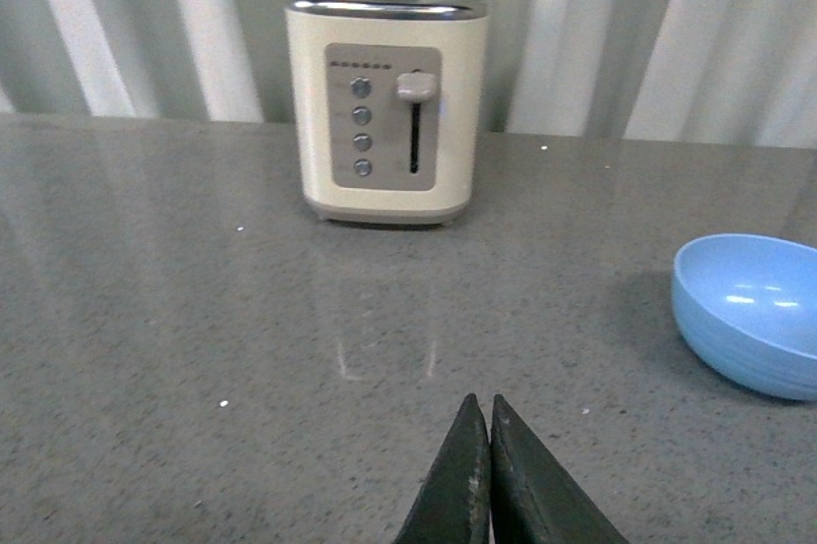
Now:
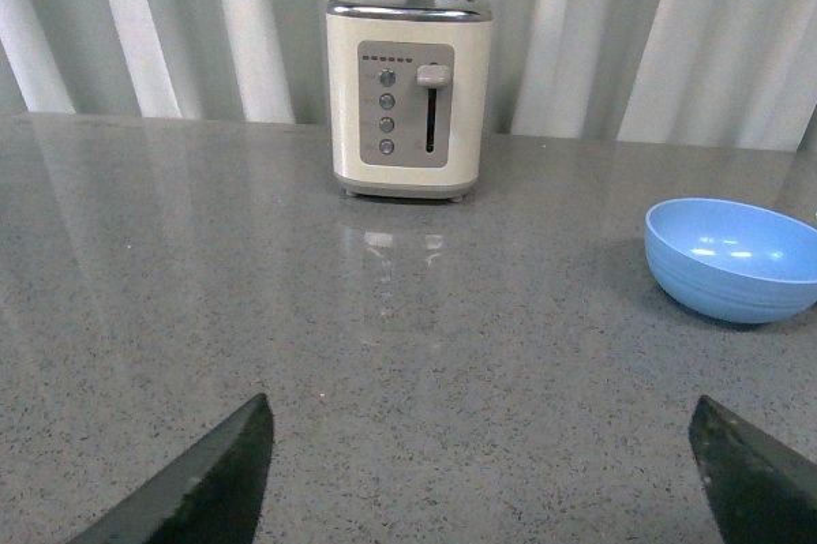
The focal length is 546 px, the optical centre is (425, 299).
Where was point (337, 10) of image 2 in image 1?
[299, 5]
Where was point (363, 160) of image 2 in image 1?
[336, 183]
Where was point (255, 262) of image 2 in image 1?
[207, 316]
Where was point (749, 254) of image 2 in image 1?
[796, 304]
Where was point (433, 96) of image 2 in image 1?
[416, 110]
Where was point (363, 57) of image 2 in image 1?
[332, 63]
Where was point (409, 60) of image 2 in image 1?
[388, 67]
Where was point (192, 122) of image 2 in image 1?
[147, 121]
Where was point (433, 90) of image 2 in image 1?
[416, 104]
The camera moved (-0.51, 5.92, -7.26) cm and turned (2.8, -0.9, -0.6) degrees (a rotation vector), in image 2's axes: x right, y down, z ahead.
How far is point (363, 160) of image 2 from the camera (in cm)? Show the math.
In image 1: (336, 183)
Lens distortion: small
Without the rotation = (336, 183) rotated by (-2.8, 0.9, 0.6) degrees = (347, 210)
Parallax in y = 210 - 160 = 50 px
Pixels from centre = 210 - 299 = -89 px
Depth = (focal length * move down - pixels from centre * move ahead) / parallax = (546 * 5.92 - (-89) * (-7.26)) / 50 = (3232.32 - 646.14) / 50 = 2586.18 / 50 = 51.7 cm
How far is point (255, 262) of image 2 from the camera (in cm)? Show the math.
In image 1: (207, 316)
Lens distortion: small
Without the rotation = (207, 316) rotated by (-2.8, 0.9, 0.6) degrees = (216, 340)
Parallax in y = 340 - 262 = 78 px
Pixels from centre = 340 - 299 = 41 px
Depth = (focal length * move down - pixels from centre * move ahead) / parallax = (546 * 5.92 - 41 * (-7.26)) / 78 = (3232.32 - (-297.66)) / 78 = 3529.98 / 78 = 45.3 cm
